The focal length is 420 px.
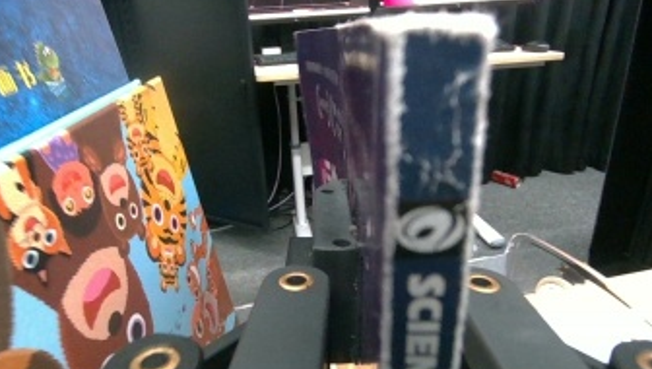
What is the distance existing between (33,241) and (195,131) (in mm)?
1631

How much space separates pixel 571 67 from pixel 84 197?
251.1 cm

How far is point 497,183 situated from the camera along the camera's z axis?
2.279 m

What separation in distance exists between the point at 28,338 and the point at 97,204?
0.044 metres

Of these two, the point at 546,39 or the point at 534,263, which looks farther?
the point at 546,39

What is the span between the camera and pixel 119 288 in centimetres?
12.8

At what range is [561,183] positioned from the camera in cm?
224.6

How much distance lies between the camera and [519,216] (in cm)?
195.1

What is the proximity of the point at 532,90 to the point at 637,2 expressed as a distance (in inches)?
24.40

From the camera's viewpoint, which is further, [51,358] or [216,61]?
[216,61]

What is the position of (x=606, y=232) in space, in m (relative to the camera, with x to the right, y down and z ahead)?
(0.907, 0.154, 1.357)

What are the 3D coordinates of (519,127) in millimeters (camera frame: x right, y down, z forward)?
(1026, -304, 2246)

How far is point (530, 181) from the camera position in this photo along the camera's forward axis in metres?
2.281

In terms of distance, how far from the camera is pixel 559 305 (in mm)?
244

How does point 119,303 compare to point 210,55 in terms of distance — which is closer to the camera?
point 119,303

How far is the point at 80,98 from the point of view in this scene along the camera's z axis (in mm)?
146

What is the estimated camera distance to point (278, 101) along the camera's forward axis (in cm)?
173.4

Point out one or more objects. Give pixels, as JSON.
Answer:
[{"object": "science book", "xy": [425, 241]}]
